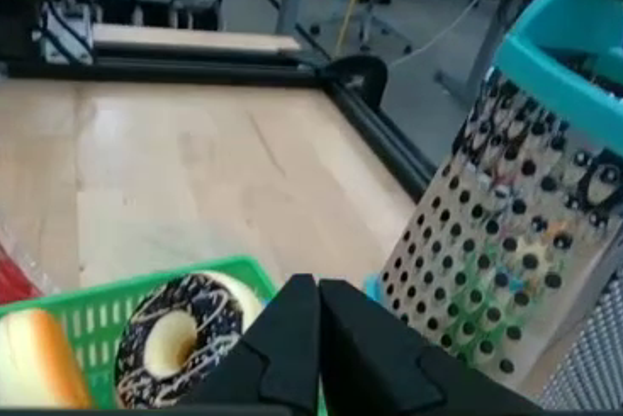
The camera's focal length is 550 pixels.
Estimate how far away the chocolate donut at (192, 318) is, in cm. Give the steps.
Real size: about 7.5 cm
Edge pixels: (119, 402), (228, 277)
Size in the image = sqrt((228 - 119)^2 + (402 - 277)^2) = 166 px
Distance from the camera = focal length * real size / size in the image = 550 * 7.5 / 166 = 24.8 cm
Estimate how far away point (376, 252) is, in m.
0.445
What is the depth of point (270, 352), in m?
0.071
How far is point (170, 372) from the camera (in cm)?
24.5
